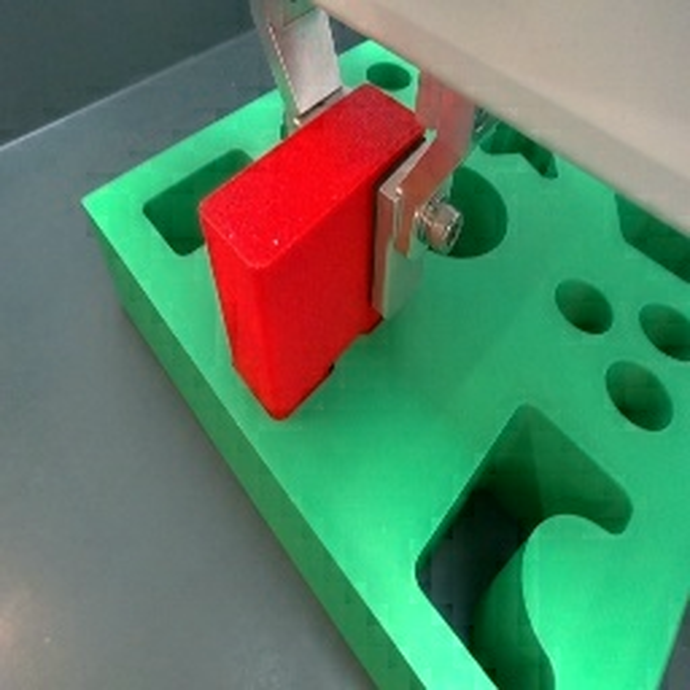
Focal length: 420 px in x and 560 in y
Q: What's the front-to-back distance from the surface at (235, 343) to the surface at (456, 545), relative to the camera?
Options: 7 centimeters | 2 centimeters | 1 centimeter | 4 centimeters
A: 4 centimeters
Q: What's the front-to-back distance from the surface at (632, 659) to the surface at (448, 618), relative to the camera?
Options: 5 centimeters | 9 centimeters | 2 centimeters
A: 5 centimeters
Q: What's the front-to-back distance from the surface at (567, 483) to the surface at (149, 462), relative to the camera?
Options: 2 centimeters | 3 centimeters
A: 3 centimeters
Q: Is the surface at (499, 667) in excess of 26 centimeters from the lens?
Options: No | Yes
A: No
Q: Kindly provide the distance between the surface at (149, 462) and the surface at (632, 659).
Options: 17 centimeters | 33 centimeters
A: 17 centimeters
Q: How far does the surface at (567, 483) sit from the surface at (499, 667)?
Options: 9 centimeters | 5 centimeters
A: 5 centimeters
